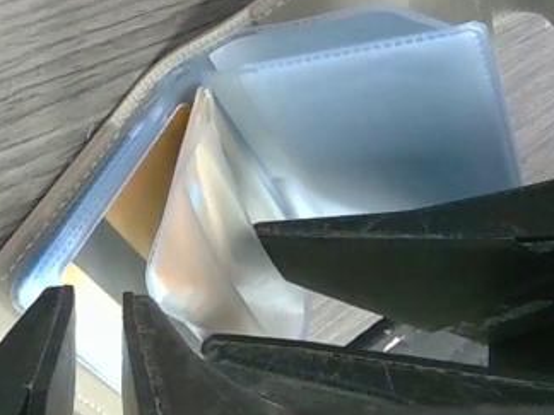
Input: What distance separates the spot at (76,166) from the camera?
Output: The camera sees the spot at (76,166) at a depth of 0.167m.
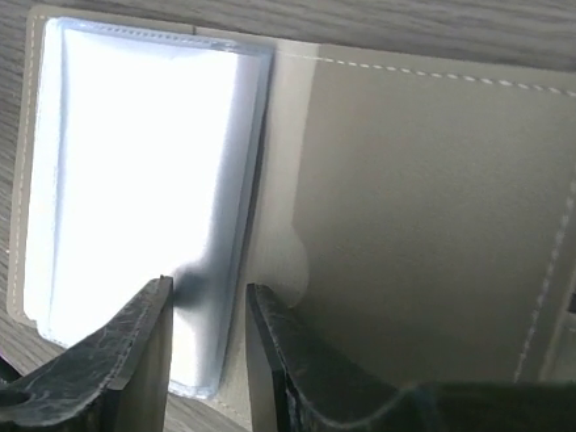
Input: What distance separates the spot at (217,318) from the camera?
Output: The camera sees the spot at (217,318) at a depth of 0.154m.
